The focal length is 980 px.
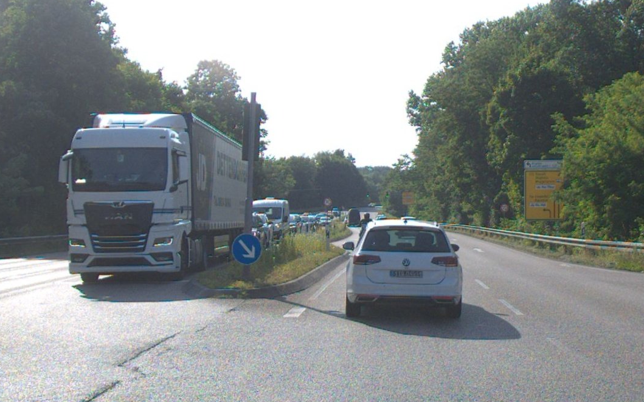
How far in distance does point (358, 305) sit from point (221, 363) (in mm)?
4251

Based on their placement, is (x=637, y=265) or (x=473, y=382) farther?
(x=637, y=265)

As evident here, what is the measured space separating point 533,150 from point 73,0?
32.1m

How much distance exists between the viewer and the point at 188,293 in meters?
18.8

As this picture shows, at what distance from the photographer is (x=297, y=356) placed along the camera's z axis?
35.2ft

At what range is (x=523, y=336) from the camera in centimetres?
1240

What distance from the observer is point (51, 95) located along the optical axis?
56.6m

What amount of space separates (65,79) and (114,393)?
179 ft

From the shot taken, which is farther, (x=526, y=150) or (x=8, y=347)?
(x=526, y=150)

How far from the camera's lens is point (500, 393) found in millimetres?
8483

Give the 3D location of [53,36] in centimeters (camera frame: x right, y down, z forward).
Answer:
(-1506, -884, 5686)

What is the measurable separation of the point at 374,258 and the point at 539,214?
48.0 metres

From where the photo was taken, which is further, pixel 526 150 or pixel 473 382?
pixel 526 150

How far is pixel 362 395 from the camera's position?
8.36 meters

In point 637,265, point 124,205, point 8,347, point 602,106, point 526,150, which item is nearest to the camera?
point 8,347

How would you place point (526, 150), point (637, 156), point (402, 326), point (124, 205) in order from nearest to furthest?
1. point (402, 326)
2. point (124, 205)
3. point (637, 156)
4. point (526, 150)

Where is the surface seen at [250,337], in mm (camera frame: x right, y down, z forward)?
(-877, 1617, 12274)

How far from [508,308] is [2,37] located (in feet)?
158

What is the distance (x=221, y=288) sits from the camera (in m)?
18.1

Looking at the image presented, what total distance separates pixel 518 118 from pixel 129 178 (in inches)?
2036

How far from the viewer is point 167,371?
9.58m

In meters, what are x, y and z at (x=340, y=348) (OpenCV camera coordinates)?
(0.22, 1.64, 11.47)

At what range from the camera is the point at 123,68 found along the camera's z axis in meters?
67.7
